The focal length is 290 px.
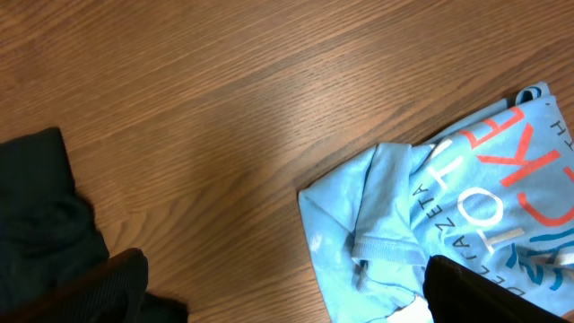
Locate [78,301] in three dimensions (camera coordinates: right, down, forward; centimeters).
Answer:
(-4.8, 3.1, 6.5)

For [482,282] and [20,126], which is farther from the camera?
[20,126]

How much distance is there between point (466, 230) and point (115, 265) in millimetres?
316

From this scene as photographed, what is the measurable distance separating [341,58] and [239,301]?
11.23 inches

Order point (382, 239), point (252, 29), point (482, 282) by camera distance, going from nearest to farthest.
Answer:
point (482, 282)
point (382, 239)
point (252, 29)

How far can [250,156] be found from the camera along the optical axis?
0.311m

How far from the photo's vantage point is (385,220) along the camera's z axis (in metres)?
0.277

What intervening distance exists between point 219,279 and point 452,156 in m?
0.278

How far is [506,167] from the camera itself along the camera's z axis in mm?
292

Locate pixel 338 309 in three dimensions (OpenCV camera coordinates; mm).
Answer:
(54, 160, 315)

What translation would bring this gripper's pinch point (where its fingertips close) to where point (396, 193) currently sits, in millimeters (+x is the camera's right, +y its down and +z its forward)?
(106, -4, 187)

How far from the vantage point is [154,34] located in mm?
300

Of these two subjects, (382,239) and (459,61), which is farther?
(459,61)

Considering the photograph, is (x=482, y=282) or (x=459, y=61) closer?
(x=482, y=282)

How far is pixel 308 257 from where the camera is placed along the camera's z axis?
1.050 ft

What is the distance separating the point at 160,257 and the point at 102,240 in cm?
6.4

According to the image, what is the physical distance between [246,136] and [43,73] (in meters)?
0.222

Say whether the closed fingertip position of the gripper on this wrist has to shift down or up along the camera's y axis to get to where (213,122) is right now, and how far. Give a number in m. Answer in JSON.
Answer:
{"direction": "up", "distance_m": 0.076}

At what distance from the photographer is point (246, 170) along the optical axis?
12.28 inches

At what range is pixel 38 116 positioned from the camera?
0.304m

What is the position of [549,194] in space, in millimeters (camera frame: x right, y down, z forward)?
(262, 32, 289)

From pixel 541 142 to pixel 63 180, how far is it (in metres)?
0.491

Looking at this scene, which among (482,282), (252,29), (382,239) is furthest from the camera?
(252,29)

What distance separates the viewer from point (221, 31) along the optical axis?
30.1cm

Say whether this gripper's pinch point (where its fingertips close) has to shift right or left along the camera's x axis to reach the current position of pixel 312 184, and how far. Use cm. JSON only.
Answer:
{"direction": "right", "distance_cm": 2.6}

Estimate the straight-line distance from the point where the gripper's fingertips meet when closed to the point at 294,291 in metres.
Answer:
0.253

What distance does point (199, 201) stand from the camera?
314 millimetres
